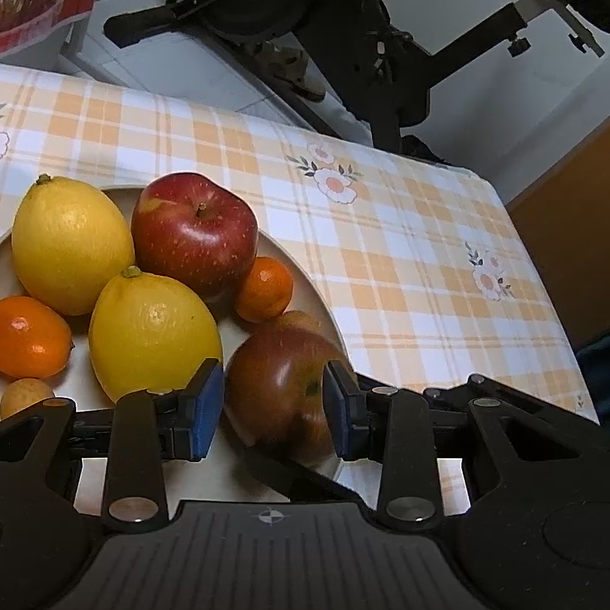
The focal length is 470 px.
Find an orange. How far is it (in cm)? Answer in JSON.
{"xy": [24, 340], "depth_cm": 17.1}
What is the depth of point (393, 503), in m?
0.06
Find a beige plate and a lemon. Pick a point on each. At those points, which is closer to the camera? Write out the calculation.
Beige plate: pixel (220, 476), depth ~ 20.7 cm
Lemon: pixel (153, 332), depth ~ 17.4 cm
Depths: 17.4 < 20.7
Answer: lemon
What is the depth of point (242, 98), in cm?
123.0
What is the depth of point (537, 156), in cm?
115.6
